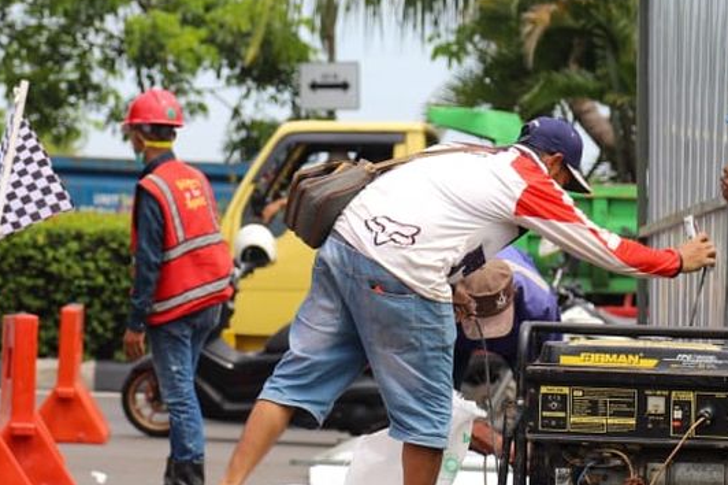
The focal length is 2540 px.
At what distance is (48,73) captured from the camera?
163ft

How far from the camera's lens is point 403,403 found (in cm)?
884

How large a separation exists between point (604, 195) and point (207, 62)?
28.9 m

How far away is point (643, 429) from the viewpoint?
8.32m

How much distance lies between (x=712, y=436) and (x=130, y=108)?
424 cm

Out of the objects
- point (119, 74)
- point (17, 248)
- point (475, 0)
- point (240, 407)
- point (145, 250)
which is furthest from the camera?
point (119, 74)

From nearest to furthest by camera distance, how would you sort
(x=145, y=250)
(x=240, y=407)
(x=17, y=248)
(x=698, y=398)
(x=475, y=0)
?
(x=698, y=398), (x=145, y=250), (x=240, y=407), (x=17, y=248), (x=475, y=0)

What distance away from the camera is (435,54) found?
120 ft

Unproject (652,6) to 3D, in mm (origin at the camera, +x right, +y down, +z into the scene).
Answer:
(1330, -1090, 11725)

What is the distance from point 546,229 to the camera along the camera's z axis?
8758 mm

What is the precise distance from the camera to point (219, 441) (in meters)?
17.6

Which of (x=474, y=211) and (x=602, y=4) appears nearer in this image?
(x=474, y=211)

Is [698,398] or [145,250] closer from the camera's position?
[698,398]

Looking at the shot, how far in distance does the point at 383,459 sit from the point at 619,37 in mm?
16557

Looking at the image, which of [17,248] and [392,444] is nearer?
[392,444]

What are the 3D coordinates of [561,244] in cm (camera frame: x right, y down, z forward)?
(68, 1, 868)

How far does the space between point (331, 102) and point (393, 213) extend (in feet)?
57.9

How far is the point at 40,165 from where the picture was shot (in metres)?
14.0

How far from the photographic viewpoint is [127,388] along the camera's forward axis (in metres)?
17.9

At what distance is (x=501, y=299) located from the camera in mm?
10558

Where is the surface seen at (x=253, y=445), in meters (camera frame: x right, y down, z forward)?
(-0.38, 0.70, 8.78)

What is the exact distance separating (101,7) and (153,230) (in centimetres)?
3962

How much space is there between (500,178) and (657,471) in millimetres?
1199
